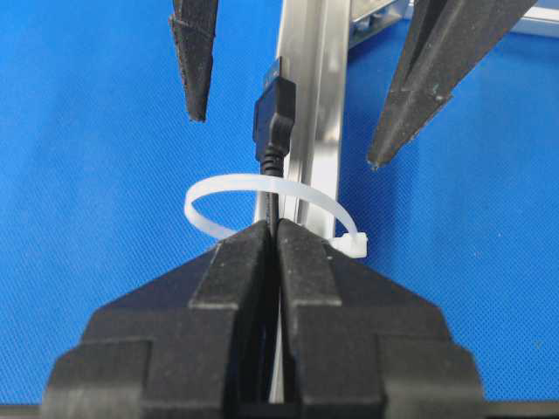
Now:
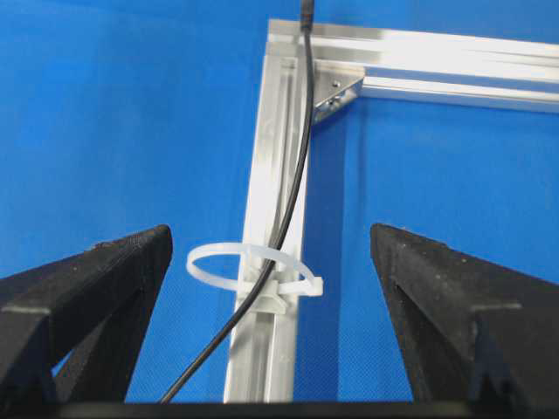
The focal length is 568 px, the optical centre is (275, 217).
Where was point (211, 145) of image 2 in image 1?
[219, 71]
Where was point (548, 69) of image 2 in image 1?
out of view
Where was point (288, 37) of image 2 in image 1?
out of view
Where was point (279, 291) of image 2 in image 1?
hidden
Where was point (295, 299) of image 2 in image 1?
hidden
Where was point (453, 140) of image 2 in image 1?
[520, 74]
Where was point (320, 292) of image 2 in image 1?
[364, 253]
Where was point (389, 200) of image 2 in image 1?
[441, 144]
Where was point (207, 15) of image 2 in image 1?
out of view
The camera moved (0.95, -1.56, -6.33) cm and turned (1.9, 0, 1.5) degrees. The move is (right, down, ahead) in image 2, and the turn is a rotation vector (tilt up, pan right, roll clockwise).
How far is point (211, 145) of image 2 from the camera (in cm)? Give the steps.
Match in image 1: (219, 71)
Lens distortion: small
Without the rotation = (219, 71) rotated by (-1.9, 0, -1.5) degrees = (216, 92)
Disparity in y = 92 - 145 = -53 px
Pixels from centre = 92 - 217 = -125 px
Depth = (focal length · move down - pixels from centre · move ahead) / disparity = (568 · (-1.56) - (-125) · (-6.33)) / (-53) = (-886.08 - 791.25) / (-53) = -1677.33 / (-53) = 31.6 cm
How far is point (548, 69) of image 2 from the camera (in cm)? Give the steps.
Match in image 1: out of view, so can't triangulate
Depth by eye ≈ 32.3 cm
